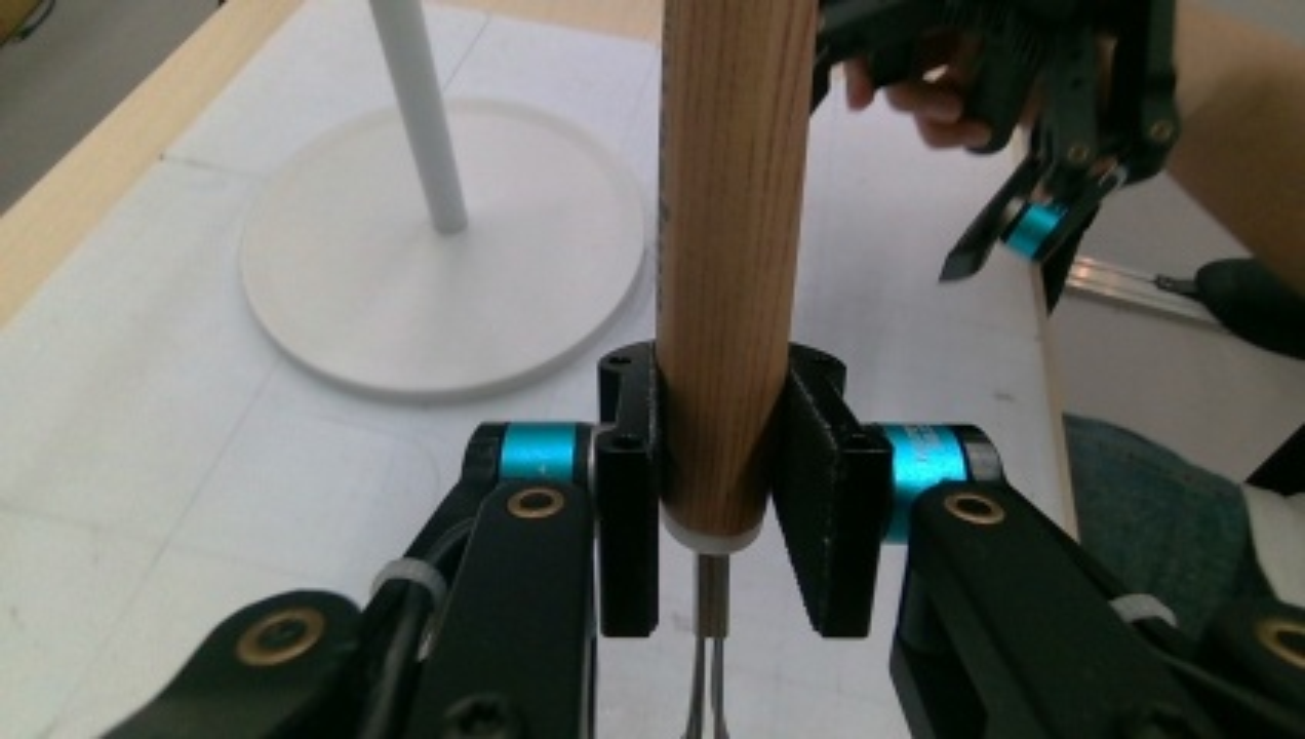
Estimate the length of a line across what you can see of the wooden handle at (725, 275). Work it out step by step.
Real span ≈ 1.8 cm
Opposite edges: (661, 275), (793, 277)
Span in pixels = √((793 - 661)² + (277 - 275)²) = 132 px
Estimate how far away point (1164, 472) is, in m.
0.389
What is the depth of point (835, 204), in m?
0.402
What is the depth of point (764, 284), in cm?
8.7
